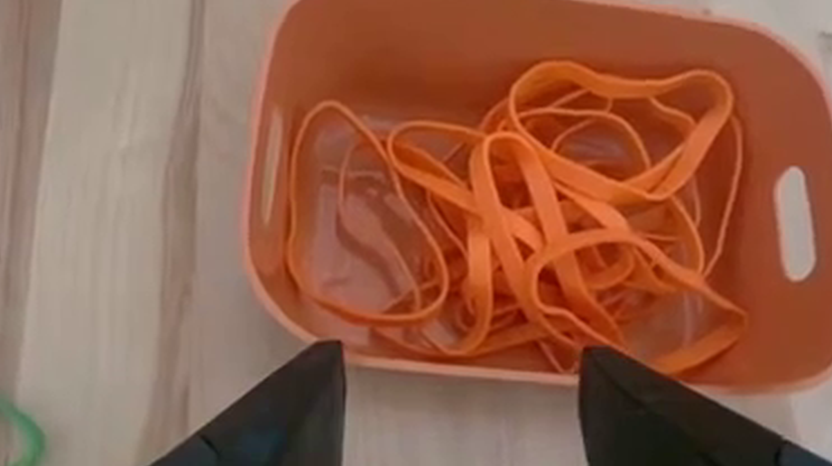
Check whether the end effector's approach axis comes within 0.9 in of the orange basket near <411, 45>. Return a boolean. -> false
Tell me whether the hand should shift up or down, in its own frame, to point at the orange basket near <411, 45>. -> up
